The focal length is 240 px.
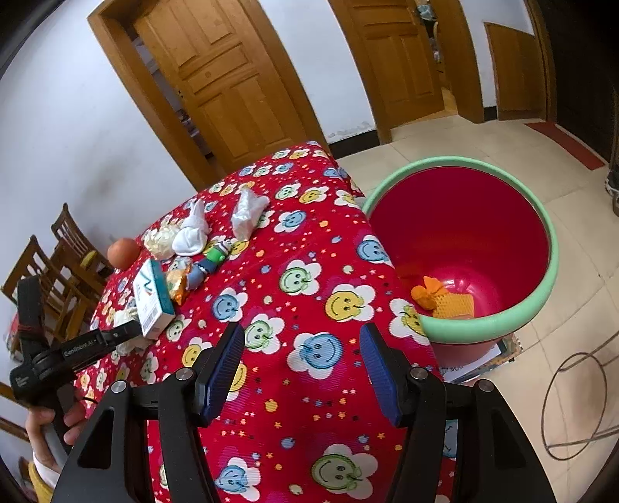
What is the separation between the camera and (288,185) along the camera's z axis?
0.332 meters

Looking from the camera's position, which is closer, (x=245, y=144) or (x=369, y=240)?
(x=369, y=240)

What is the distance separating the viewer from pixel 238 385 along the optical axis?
0.528 ft

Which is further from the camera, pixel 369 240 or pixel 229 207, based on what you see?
pixel 229 207

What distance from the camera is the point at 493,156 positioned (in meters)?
0.984

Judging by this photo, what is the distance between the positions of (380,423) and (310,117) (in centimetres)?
154.8

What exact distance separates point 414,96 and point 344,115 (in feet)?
2.535

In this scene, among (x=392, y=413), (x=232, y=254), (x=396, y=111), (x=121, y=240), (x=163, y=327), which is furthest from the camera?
(x=396, y=111)

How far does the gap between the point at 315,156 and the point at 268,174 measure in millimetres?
85

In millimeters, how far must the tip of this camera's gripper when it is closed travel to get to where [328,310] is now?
50

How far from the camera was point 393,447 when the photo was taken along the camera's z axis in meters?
0.098

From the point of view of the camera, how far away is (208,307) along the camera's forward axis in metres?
0.228

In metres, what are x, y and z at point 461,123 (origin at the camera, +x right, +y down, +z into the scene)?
(1.231, -1.107, 1.326)

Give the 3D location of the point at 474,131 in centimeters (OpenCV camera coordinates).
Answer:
(123.6, -96.7, 120.2)

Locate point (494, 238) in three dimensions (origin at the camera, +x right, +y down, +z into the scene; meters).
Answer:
(0.289, -0.040, 0.277)

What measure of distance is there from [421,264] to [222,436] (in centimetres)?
40.4

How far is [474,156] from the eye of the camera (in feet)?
3.430

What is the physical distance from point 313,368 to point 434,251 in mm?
333

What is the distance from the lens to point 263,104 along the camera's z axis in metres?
1.381

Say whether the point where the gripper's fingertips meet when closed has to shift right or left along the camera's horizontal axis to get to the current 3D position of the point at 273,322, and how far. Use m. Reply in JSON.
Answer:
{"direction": "left", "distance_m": 0.026}

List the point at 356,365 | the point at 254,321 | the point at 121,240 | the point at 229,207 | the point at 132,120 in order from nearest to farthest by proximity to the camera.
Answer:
the point at 356,365, the point at 254,321, the point at 229,207, the point at 121,240, the point at 132,120

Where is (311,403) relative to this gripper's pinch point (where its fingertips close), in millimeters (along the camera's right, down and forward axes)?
(3, 53, 7)

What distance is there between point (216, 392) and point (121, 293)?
0.418m

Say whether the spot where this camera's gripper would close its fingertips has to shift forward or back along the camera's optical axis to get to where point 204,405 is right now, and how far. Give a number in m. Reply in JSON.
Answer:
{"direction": "back", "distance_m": 0.066}

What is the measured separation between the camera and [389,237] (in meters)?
0.335

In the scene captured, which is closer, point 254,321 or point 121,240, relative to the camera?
point 254,321

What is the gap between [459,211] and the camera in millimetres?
300
